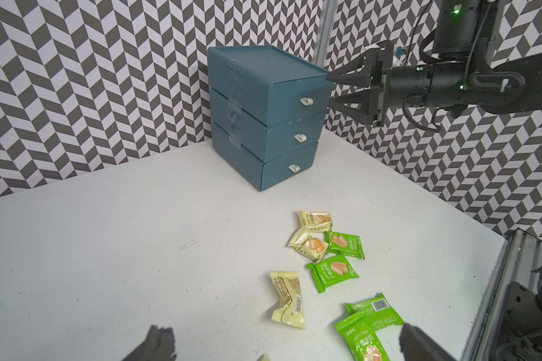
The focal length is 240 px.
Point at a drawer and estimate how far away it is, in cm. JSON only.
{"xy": [265, 78], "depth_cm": 42.2}
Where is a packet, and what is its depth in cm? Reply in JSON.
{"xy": [288, 314], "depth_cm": 34.8}
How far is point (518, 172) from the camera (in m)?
0.565
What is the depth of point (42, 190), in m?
0.467
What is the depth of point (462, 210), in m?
0.676
